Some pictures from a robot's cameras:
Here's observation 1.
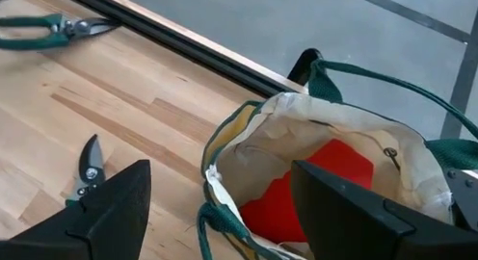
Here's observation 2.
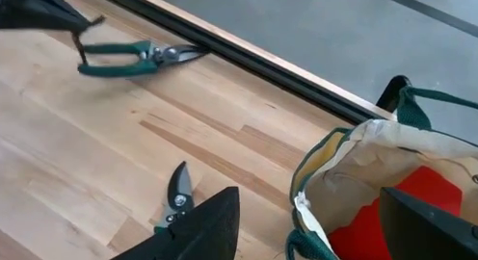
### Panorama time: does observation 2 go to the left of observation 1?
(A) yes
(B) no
A

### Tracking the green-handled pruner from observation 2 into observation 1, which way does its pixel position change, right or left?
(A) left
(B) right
A

